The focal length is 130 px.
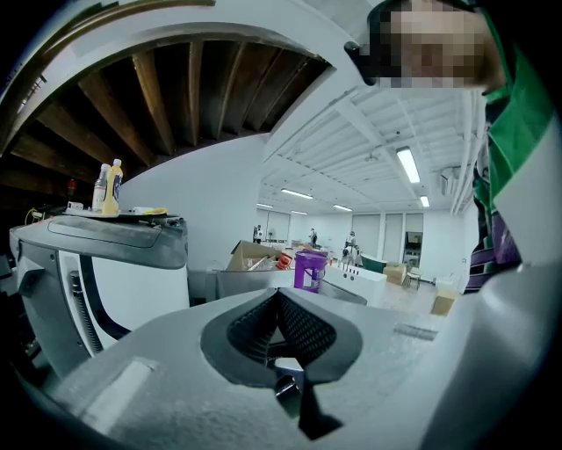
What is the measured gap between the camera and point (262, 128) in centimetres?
163.2

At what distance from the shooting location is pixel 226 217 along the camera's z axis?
1573 mm

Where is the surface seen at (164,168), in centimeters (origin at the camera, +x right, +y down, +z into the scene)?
(-125.3, -59.5, 112.9)

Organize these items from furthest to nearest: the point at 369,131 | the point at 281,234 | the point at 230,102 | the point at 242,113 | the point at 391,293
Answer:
the point at 281,234, the point at 391,293, the point at 369,131, the point at 242,113, the point at 230,102

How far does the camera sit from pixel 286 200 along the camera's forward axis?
4.584 m

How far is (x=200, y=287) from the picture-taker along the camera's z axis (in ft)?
4.341

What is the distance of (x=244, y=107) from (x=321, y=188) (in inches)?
122.57

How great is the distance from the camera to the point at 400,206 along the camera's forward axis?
3.717m

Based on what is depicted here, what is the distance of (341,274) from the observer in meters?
2.922

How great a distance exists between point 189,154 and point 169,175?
33.0cm

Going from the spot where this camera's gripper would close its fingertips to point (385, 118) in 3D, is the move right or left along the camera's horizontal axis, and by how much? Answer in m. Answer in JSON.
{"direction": "right", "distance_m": 1.348}

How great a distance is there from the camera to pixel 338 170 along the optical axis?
8.787 feet

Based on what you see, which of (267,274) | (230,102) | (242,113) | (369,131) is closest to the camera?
(267,274)

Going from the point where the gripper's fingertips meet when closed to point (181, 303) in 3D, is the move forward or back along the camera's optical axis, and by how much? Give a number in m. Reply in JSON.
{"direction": "forward", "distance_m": 0.254}

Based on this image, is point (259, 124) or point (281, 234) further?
point (281, 234)

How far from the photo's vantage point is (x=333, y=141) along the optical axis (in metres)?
1.872

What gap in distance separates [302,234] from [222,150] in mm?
4621

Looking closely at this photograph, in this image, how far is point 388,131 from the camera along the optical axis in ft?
4.351

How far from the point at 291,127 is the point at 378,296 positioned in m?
3.657

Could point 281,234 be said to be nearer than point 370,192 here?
No

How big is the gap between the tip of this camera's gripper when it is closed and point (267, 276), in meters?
0.728

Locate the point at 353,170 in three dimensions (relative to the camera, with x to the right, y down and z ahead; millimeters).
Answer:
(1614, -1119, 2550)

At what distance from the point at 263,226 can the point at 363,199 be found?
12.018 ft

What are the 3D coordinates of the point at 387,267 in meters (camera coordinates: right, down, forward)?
(3.607, 1.500, 3.554)

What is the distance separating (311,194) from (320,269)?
3.997m

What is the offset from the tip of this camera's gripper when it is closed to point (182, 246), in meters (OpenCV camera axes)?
(-0.380, 0.039, 0.332)

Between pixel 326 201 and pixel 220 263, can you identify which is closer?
pixel 220 263
